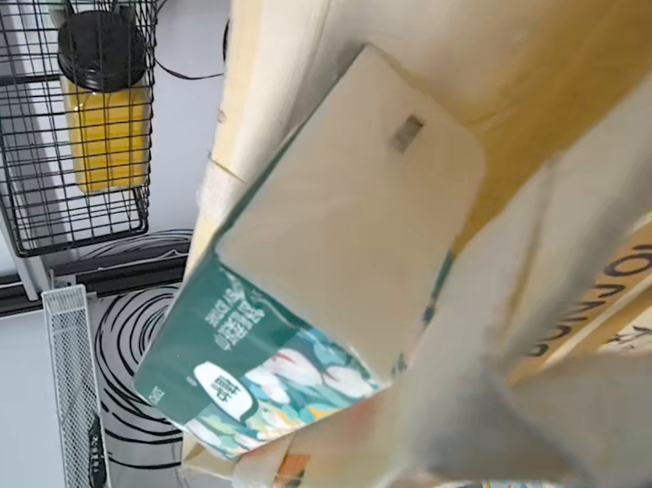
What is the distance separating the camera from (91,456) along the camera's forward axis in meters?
0.652

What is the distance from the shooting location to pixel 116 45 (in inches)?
10.46

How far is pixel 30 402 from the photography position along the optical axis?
2.409 ft

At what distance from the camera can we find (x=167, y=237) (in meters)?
0.850

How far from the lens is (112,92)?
278mm

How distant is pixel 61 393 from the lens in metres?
0.681

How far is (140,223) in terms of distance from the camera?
1.332 feet

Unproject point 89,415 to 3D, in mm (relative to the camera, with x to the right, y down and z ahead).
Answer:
(-288, 193, 675)

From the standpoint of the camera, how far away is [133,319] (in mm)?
822

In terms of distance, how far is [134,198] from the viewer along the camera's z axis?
40.2 cm
